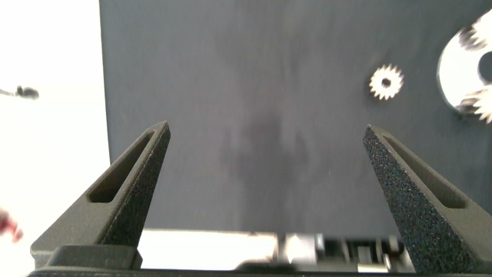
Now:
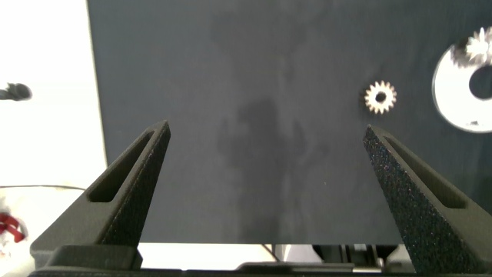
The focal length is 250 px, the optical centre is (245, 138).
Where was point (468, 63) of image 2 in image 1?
[477, 46]
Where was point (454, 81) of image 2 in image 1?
[460, 67]
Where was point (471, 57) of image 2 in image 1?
[477, 41]
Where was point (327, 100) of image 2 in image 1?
[332, 86]
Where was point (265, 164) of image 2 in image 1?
[269, 150]
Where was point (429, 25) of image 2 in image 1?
[433, 12]
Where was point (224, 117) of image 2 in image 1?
[229, 102]
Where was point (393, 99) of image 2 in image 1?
[399, 84]
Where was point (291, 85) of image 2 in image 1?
[296, 71]
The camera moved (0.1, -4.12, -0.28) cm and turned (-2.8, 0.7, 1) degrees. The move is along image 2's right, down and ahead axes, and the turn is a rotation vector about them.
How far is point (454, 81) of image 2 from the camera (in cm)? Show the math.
Same point in image 1: (460, 67)
Lens distortion: small
With the camera's turn undone = (460, 67) rotated by (2.8, -0.7, -1) degrees = (457, 51)
Shift in y = 51 - 81 = -30 px
Pixels from centre = 51 - 138 = -87 px
Depth = (focal length × move down - pixels from centre × move ahead) / shift = (250 × (-4.12) - (-87) × (-0.28)) / (-30) = (-1030 - 24.36) / (-30) = -1054.36 / (-30) = 35.1 cm
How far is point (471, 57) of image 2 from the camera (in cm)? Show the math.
Same point in image 1: (477, 41)
Lens distortion: small
With the camera's turn undone = (477, 41) rotated by (2.8, -0.7, -1) degrees = (474, 24)
Shift in y = 24 - 57 = -33 px
Pixels from centre = 24 - 138 = -114 px
Depth = (focal length × move down - pixels from centre × move ahead) / shift = (250 × (-4.12) - (-114) × (-0.28)) / (-33) = (-1030 - 31.92) / (-33) = -1061.92 / (-33) = 32.2 cm
